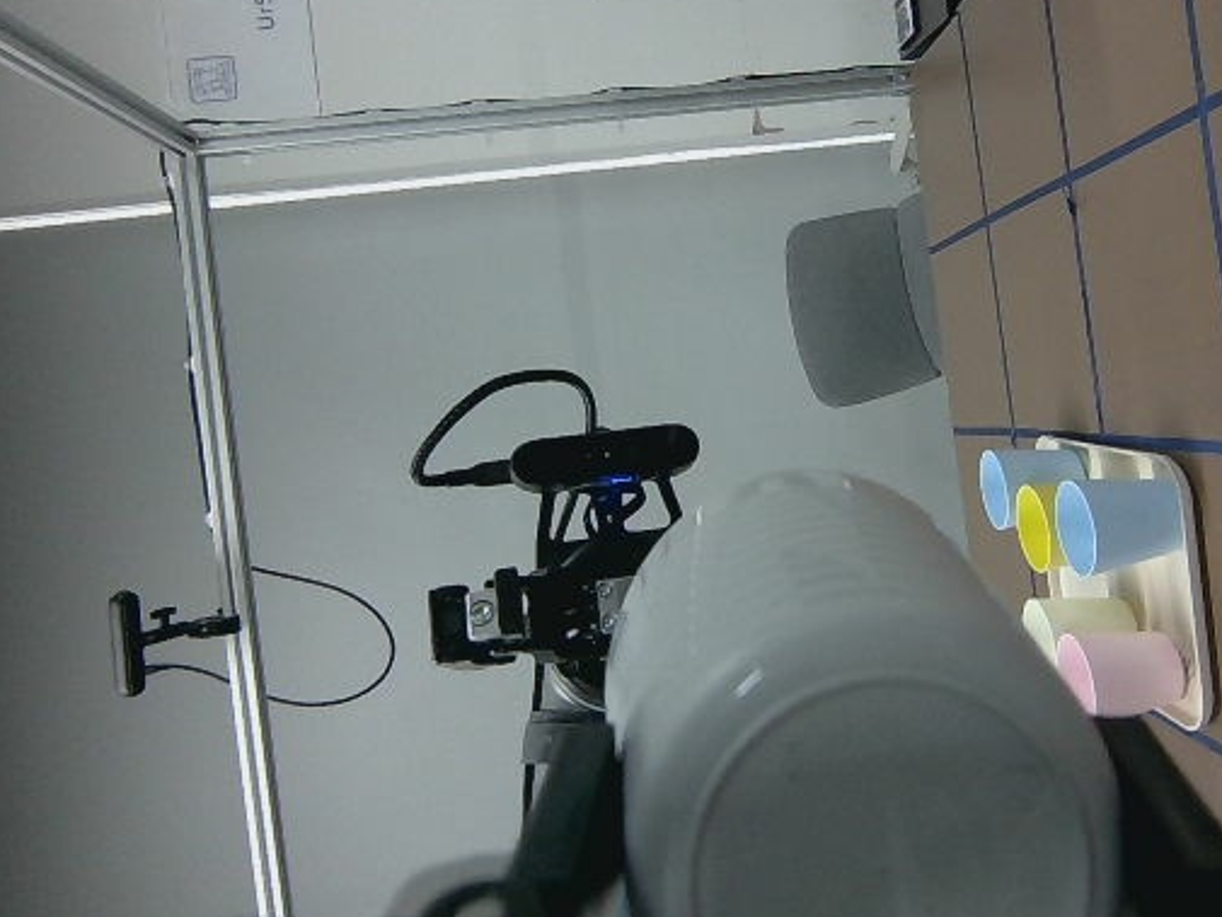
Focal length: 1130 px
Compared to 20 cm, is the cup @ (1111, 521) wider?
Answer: Nope
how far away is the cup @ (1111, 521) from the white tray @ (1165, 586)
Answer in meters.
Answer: 0.111 m
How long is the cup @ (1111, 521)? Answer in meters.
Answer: 0.099 m
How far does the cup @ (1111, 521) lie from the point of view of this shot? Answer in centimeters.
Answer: 85.0 cm
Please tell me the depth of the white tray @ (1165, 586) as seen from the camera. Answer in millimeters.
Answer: 917 mm
